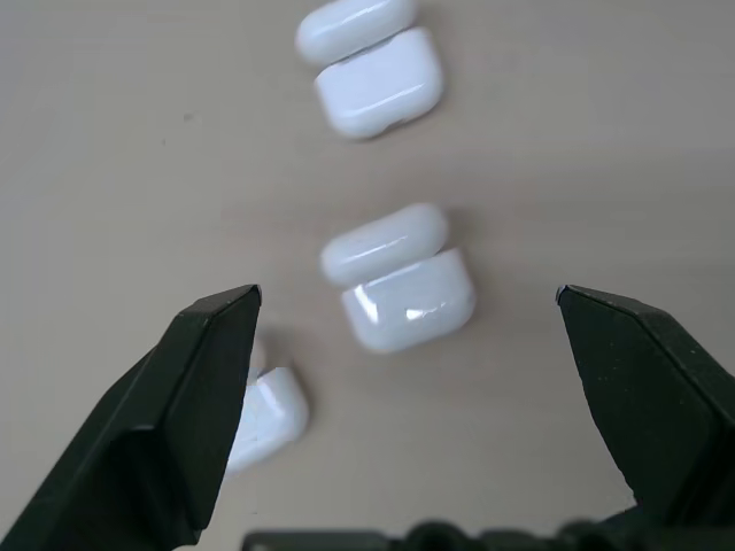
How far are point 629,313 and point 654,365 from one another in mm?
11

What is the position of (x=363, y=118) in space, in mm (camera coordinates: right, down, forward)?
(-1, -55, 157)

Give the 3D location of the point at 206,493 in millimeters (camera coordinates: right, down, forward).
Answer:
(-25, 34, 70)

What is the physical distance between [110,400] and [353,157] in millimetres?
134

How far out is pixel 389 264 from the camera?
0.16 m

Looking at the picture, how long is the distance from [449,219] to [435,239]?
0.51 inches

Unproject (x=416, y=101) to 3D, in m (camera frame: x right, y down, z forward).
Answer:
(0.017, -0.062, 0.160)

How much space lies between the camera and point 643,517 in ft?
0.23

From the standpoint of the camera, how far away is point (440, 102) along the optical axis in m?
0.17

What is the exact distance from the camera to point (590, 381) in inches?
3.49

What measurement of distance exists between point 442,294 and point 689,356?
0.293 ft

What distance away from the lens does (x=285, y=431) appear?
169 millimetres

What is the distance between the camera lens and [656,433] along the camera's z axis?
0.07 meters

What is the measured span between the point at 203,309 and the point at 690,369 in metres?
0.08

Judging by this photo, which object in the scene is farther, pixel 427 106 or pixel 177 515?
pixel 427 106

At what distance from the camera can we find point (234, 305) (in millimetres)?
85

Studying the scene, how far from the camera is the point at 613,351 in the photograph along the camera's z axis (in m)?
0.08

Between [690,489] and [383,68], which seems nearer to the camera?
[690,489]

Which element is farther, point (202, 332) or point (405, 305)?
point (405, 305)

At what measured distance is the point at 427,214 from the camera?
0.521 feet
